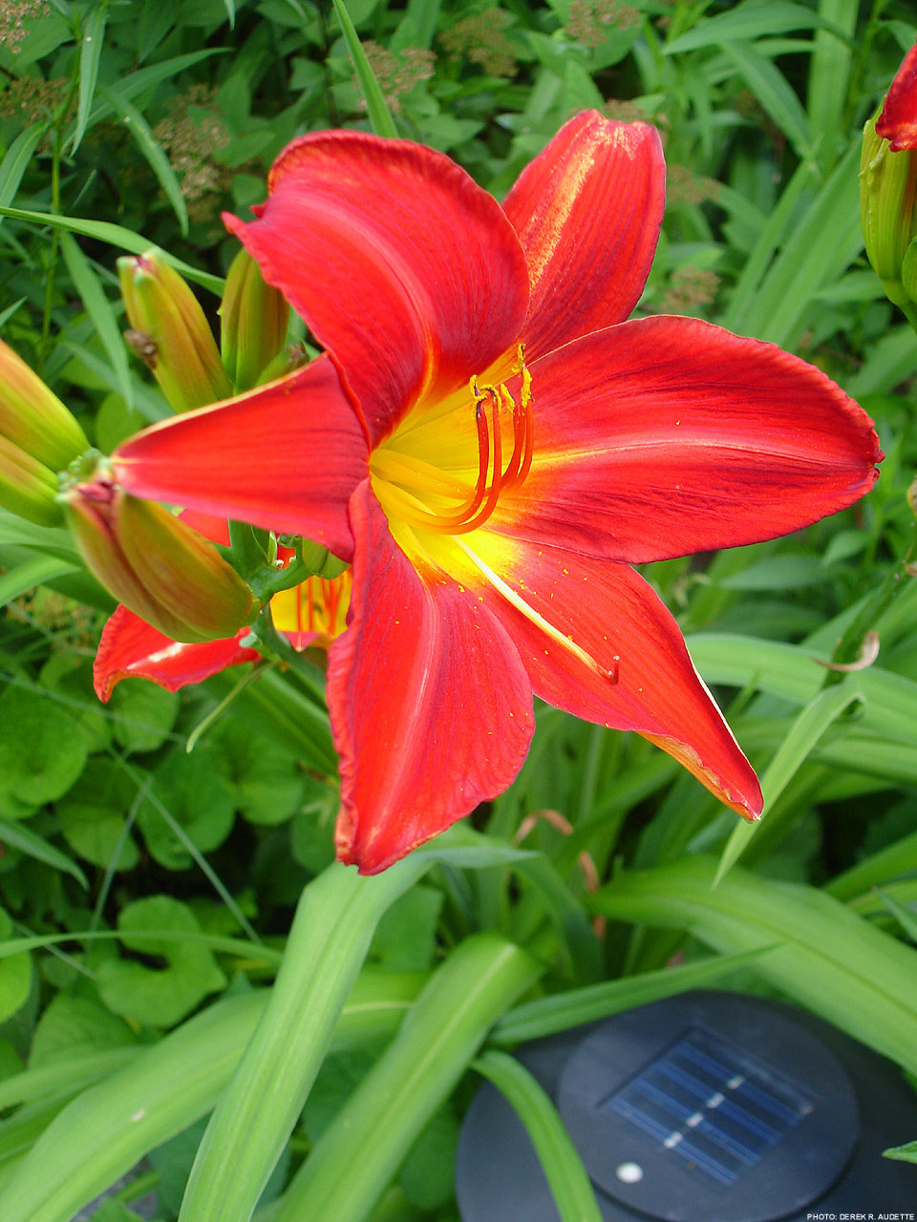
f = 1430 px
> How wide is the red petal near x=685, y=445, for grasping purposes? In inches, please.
1.5 in
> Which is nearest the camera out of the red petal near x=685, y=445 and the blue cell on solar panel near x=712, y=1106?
The red petal
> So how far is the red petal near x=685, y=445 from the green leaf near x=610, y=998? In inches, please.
5.1 in
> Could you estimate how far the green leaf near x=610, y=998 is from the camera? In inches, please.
12.0 in
